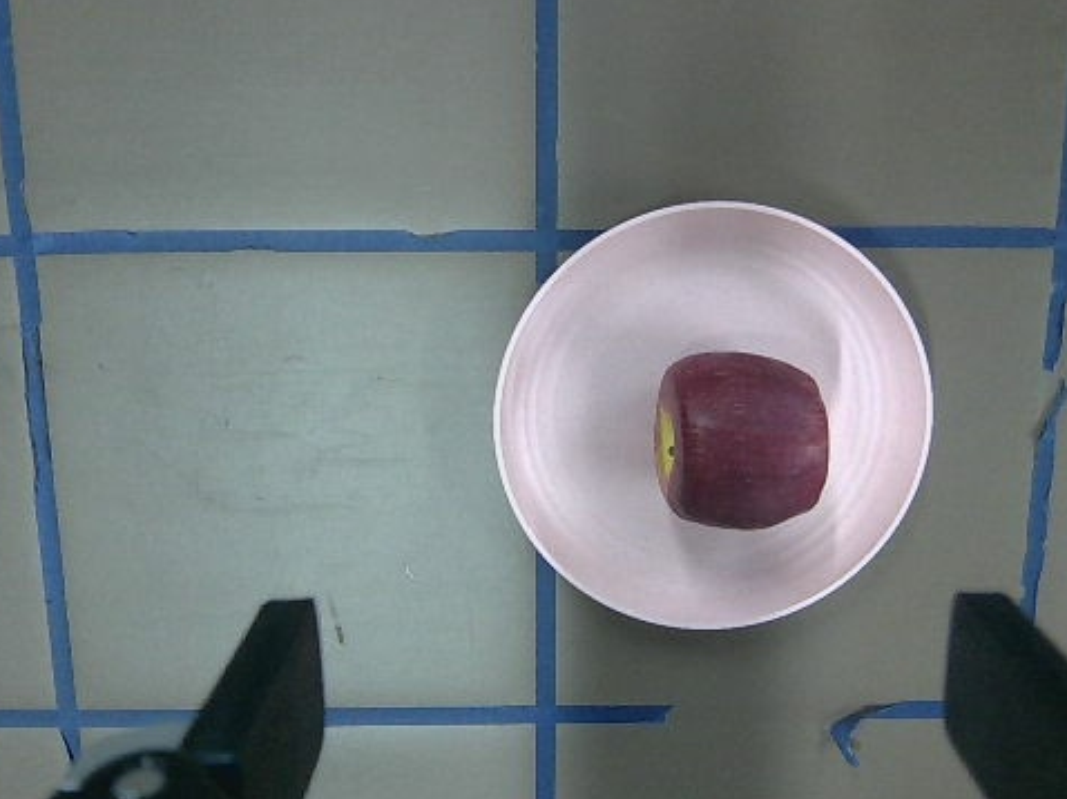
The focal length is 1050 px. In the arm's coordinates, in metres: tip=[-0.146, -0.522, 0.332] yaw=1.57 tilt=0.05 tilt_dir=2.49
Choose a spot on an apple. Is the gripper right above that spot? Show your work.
Apple: at (739, 431)
Where the gripper would land: (576, 338)
Gap right in the picture ≈ 0.063 m
Gap up in the picture ≈ -0.029 m
Picture right, in the arm's axes = (cos(yaw), sin(yaw)) = (cos(1.57), sin(1.57)) = (0.001, 1.000)
Picture up, in the arm's axes = (-sin(yaw), cos(yaw)) = (-1.000, 0.001)
Move = gap right * picture right + gap up * picture up = 0.063 * (0.001, 1.000) + (-0.029) * (-1.000, 0.001) = (0.029, 0.063) m
Goal = tip + move = (-0.146, -0.522) + (0.029, 0.063) = (-0.117, -0.459) m
Length of the move = sqrt(0.029^2 + 0.063^2) = 0.069 m
Lined up (within 0.02 m)? 0.069 >= 0.02, so no
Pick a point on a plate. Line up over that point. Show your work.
Plate: at (713, 275)
Where the gripper would land: (576, 338)
Gap right in the picture ≈ 0.063 m
Gap up in the picture ≈ 0.027 m
Picture right, in the arm's axes = (cos(yaw), sin(yaw)) = (cos(1.57), sin(1.57)) = (0.001, 1.000)
Picture up, in the arm's axes = (-sin(yaw), cos(yaw)) = (-1.000, 0.001)
Move = gap right * picture right + gap up * picture up = 0.063 * (0.001, 1.000) + 0.027 * (-1.000, 0.001) = (-0.027, 0.063) m
Goal = tip + move = (-0.146, -0.522) + (-0.027, 0.063) = (-0.173, -0.459) m
Length of the move = sqrt((-0.027)^2 + 0.063^2) = 0.069 m
Already lined up (within 0.02 m)? 0.069 >= 0.02, so no
